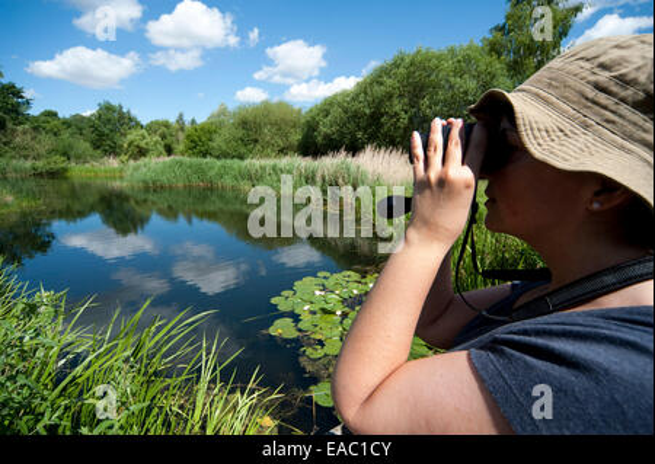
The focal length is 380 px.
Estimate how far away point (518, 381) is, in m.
0.30
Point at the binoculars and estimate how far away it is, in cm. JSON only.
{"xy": [486, 166], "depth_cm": 37.8}
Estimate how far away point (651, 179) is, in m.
0.29
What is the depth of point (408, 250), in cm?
35.4
